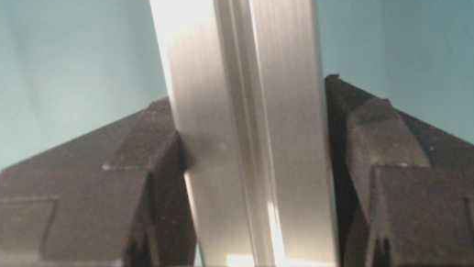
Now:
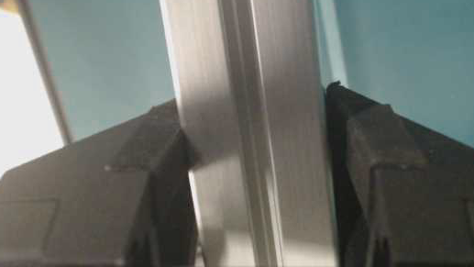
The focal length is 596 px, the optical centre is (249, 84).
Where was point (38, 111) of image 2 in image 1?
out of view
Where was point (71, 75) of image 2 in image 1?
out of view
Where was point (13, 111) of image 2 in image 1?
out of view
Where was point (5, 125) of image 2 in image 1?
out of view
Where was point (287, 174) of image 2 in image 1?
moved
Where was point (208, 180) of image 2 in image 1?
moved
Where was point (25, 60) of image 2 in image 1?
out of view
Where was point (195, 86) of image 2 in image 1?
moved
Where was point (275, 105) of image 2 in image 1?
moved
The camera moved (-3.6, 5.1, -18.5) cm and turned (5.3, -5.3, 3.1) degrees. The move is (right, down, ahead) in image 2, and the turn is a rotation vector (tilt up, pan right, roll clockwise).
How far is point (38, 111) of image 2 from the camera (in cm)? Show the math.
Same point in image 1: out of view, so can't triangulate
Estimated depth ≈ 58.4 cm
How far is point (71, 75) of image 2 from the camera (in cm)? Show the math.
Same point in image 1: out of view, so can't triangulate
Estimated depth ≈ 57.2 cm
